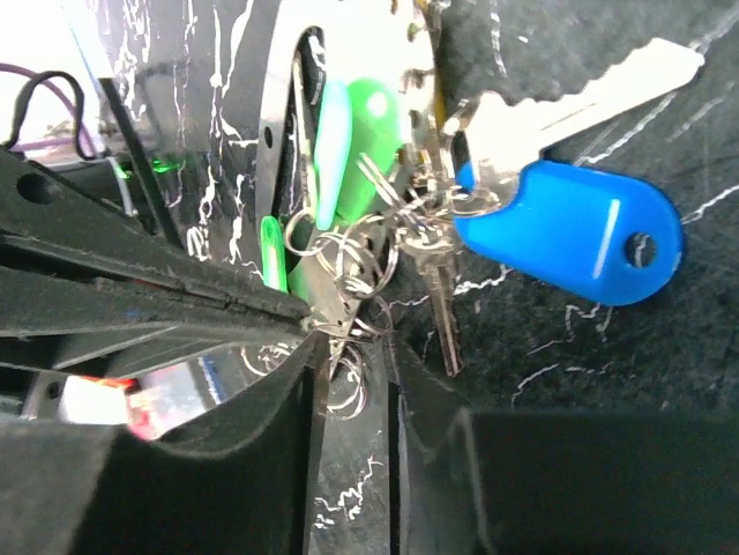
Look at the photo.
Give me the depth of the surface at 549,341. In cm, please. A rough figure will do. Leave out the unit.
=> 11
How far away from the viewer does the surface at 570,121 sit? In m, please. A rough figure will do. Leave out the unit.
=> 0.09
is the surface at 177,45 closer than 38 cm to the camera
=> Yes
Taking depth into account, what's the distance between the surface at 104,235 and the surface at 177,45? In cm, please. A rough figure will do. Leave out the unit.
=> 15
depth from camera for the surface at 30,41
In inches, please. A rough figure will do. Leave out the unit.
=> 22
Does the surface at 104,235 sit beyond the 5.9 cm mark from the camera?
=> Yes
